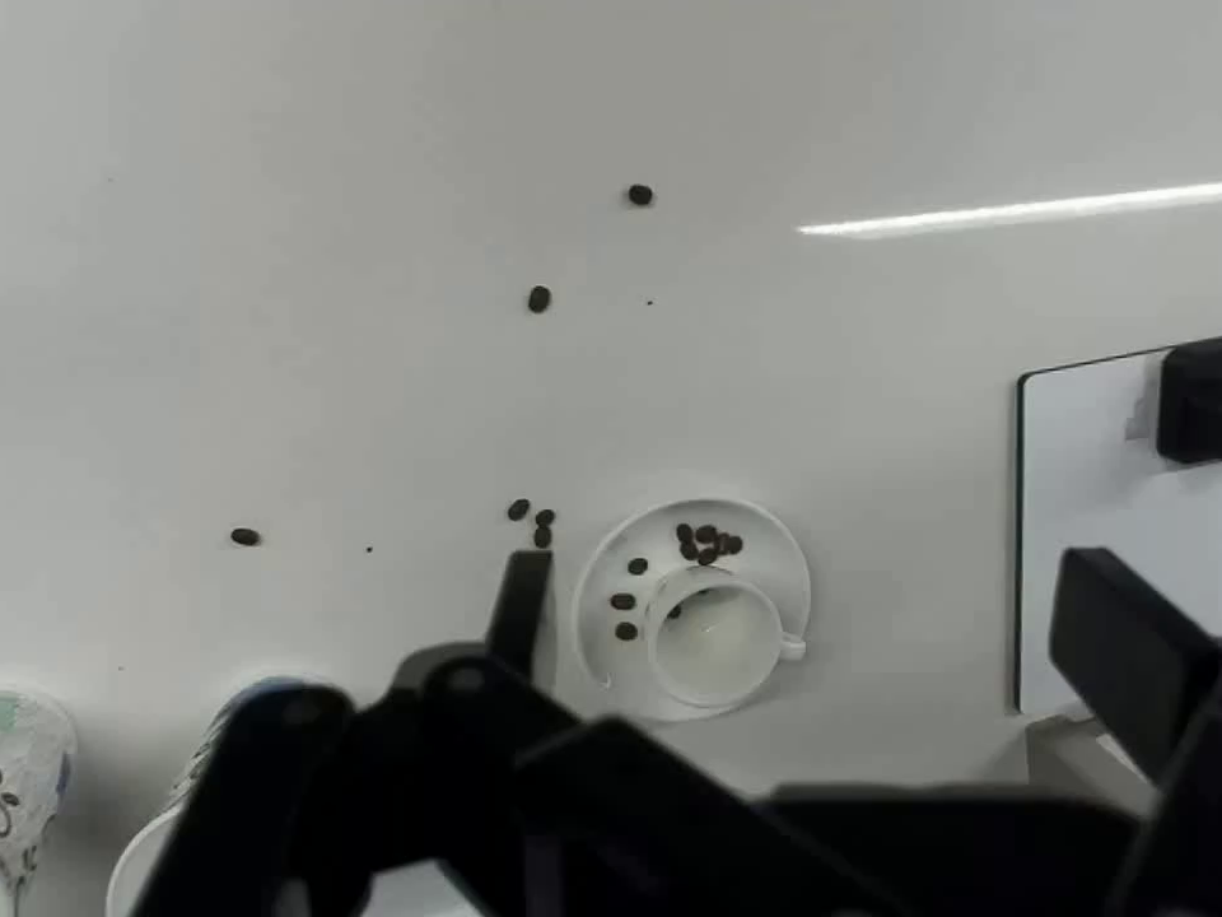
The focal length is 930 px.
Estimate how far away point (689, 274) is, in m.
0.422
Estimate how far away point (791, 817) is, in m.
0.093
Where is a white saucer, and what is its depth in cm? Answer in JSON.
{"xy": [772, 562], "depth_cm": 46.7}
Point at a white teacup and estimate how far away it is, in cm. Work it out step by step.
Location: (721, 641)
Edge pixels: (654, 675), (763, 593)
Apparent size = sqrt((763 - 654)^2 + (675 - 593)^2) = 136 px
Physical size ≈ 6.8 cm
Depth = focal length * physical size / apparent size = 930 * 6.8 / 136 = 46.5 cm
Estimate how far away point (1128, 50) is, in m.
0.433
